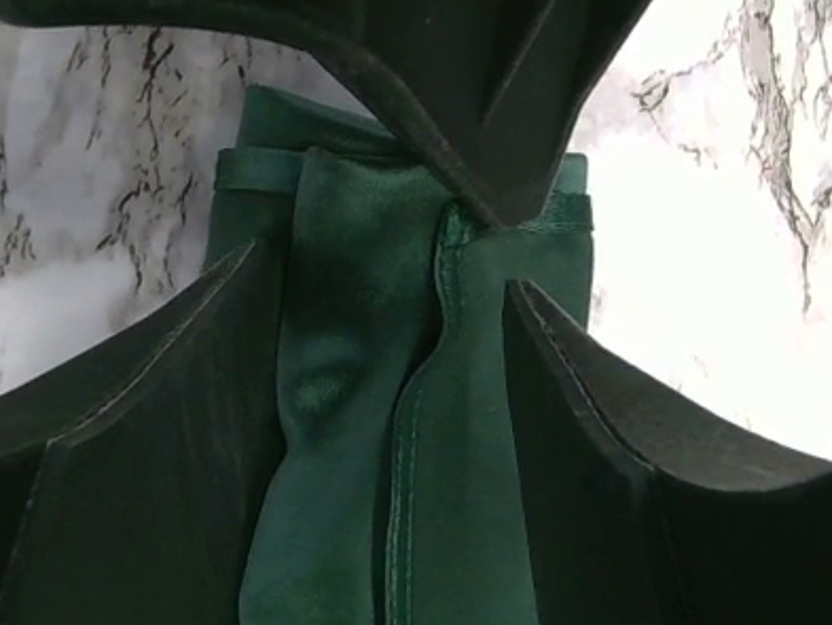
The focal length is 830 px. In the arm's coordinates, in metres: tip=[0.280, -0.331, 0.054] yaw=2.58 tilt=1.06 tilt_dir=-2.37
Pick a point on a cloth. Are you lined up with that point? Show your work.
Cloth: pixel (394, 526)
Where the gripper would land, going straight down: (367, 301)
Offset right in the image ≈ 0.008 m
Offset up in the image ≈ -0.042 m
Image right, in the arm's axes = (cos(yaw), sin(yaw)) = (cos(2.58), sin(2.58)) = (-0.846, 0.533)
Image up, in the arm's axes = (-sin(yaw), cos(yaw)) = (-0.533, -0.846)
Move = offset right · image right + offset up · image up = 0.008 · (-0.846, 0.533) + (-0.042) · (-0.533, -0.846) = (0.016, 0.040) m
New position = tip + move = (0.280, -0.331) + (0.016, 0.040) = (0.296, -0.291) m
Length of the move = √(0.016² + 0.040²) = 0.043 m
Lined up (within 0.02 m)? 0.043 ≥ 0.02, so no
